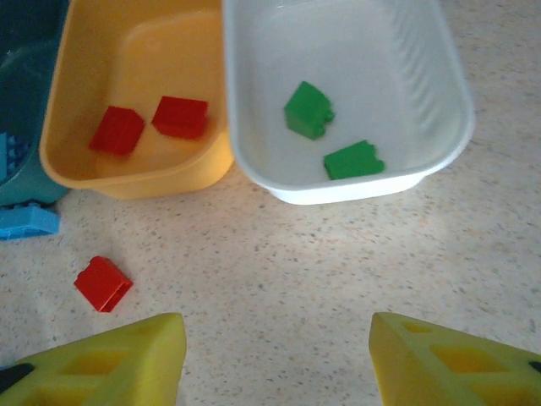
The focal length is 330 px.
Query: Is your hand currently to the right of the white container at pixel <382, 57>?
(A) Yes
(B) No
Result: (B)
Query: Would you say the yellow-orange container at pixel <130, 52> sits to the right of the claw?
(A) Yes
(B) No
Result: (B)
Query: In the wrist camera image, which vertical direction is the white container at pixel <382, 57> from the red lego at pixel <102, 282>? Select down or up.
(A) up
(B) down
Result: (A)
Query: To bring the blue lego at pixel <27, 222> to the white container at pixel <382, 57>, should the robot move it toward the left or the right side of the image?
(A) right
(B) left
Result: (A)
Query: Moving the white container at pixel <382, 57> toward the red lego at pixel <102, 282>: is that a move to the left or to the right in this view?
(A) left
(B) right
Result: (A)
Query: With this view, which vertical direction should the gripper go to avoid bumping into the yellow-orange container at pixel <130, 52>?
(A) up
(B) down
Result: (B)
Query: To head to the yellow-orange container at pixel <130, 52>, should the blue lego at pixel <27, 222> move down or up in the image?
(A) down
(B) up
Result: (B)
